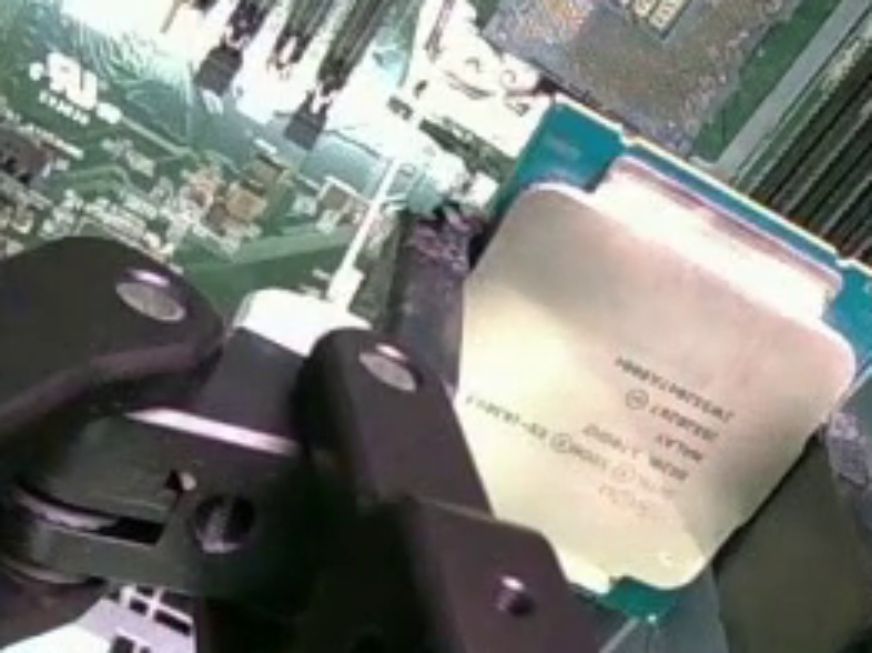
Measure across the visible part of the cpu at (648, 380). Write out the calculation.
Real span ~ 4.3 cm
Opposite edges: (466, 274), (791, 463)
Span in the image = sqrt((791 - 466)**2 + (463 - 274)**2) = 376 px
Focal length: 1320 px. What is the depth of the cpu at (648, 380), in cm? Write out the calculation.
Depth = focal length * real span / span in the image = 1320 * 4.3 / 376 = 15.1 cm
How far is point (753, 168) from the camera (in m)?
0.29
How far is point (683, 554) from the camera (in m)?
0.16
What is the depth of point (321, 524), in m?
0.11
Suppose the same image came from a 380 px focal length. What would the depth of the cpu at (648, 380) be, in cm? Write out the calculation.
Depth = focal length * real span / span in the image = 380 * 4.3 / 376 = 4.3 cm
